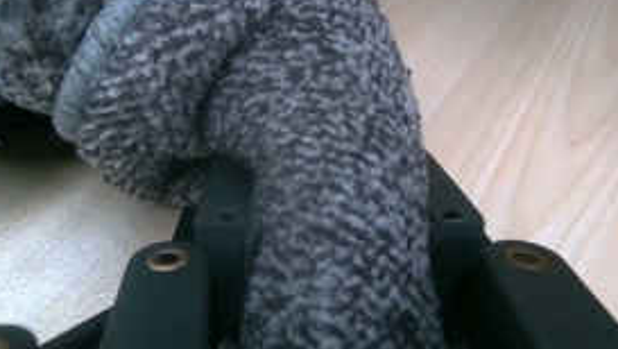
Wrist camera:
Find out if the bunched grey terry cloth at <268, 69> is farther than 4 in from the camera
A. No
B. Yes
A.
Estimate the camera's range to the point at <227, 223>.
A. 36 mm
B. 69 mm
B.
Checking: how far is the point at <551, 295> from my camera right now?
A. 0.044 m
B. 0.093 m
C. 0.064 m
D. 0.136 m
C.
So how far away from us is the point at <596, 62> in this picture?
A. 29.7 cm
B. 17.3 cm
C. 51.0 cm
B.
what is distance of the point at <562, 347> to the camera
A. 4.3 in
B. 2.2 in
B.
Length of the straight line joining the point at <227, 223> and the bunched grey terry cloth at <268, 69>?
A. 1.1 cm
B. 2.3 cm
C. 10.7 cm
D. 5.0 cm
B.
